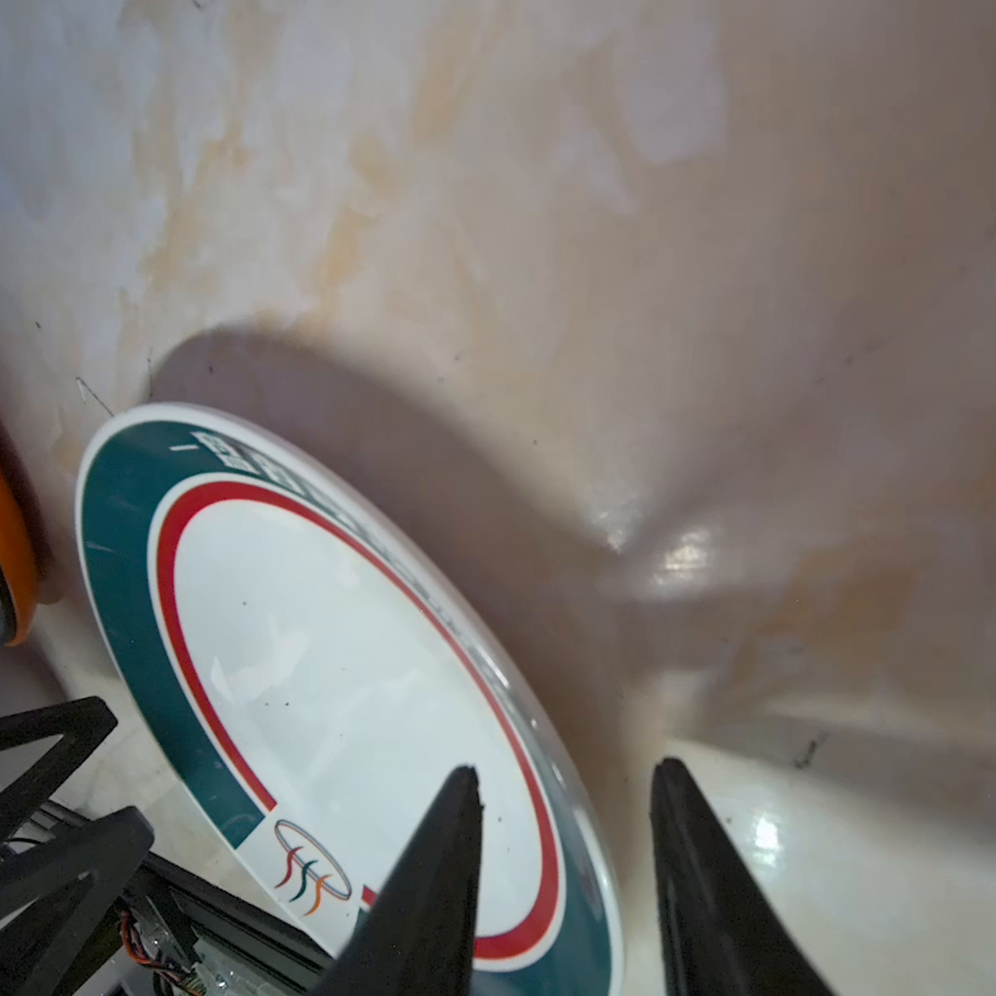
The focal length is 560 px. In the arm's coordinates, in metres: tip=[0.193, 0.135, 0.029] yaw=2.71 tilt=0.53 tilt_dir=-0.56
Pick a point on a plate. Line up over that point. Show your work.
Plate: at (318, 676)
Going straight down, the gripper lands at: (570, 779)
Offset right in the picture ~ -0.084 m
Offset up in the picture ~ -0.023 m (measured in the arm's xy plane; from this camera angle, the point appears above the landing spot)
Picture right, in the arm's axes = (cos(yaw), sin(yaw)) = (cos(2.71), sin(2.71)) = (-0.908, 0.418)
Picture up, in the arm's axes = (-sin(yaw), cos(yaw)) = (-0.418, -0.908)
Move = offset right * picture right + offset up * picture up = -0.084 * (-0.908, 0.418) + (-0.023) * (-0.418, -0.908) = (0.086, -0.014) m
Goal = tip + move = (0.193, 0.135) + (0.086, -0.014) = (0.279, 0.121) m
Distance to move = sqrt(0.086**2 + (-0.014)**2) = 0.087 m
Lined up already (within 0.02 m)? 0.087 >= 0.02, so no
